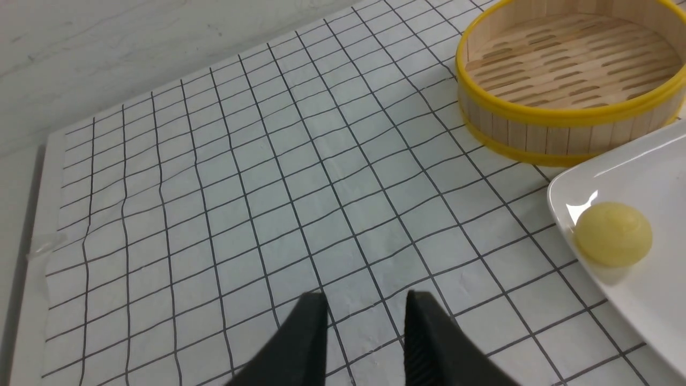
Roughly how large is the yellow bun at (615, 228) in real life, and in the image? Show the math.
Real size ≈ 5.4 cm
Edge pixels: (603, 264), (625, 204)
Size in pixels = √((625 − 603)² + (264 − 204)²) = 64 px
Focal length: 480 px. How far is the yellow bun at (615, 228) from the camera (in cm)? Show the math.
Depth = focal length × real size ÷ size in pixels = 480 × 5.4 ÷ 64 = 40.5 cm
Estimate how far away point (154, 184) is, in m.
0.637
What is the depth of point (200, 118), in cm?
70.8
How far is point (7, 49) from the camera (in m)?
0.660
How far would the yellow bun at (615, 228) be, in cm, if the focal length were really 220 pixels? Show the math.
Depth = focal length × real size ÷ size in pixels = 220 × 5.4 ÷ 64 = 18.6 cm
